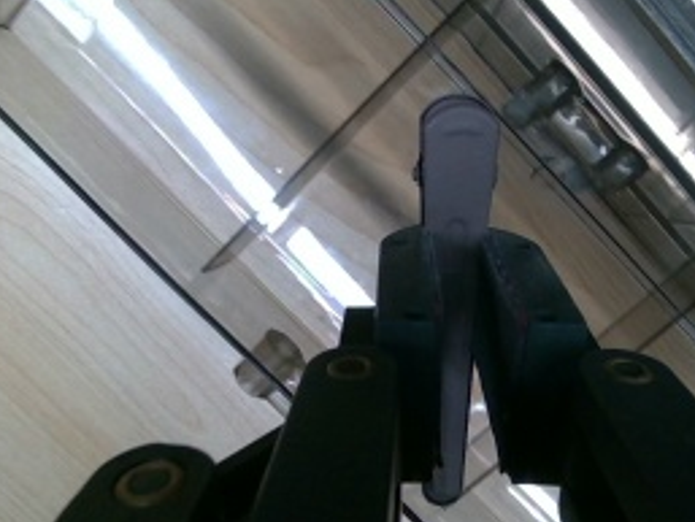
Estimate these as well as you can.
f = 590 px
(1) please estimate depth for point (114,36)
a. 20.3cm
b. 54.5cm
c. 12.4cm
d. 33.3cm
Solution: a
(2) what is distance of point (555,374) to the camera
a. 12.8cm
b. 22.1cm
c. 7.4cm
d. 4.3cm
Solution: c
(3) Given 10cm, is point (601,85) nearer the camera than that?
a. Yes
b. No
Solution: b
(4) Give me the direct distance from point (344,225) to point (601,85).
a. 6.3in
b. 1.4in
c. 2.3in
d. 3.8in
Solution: d
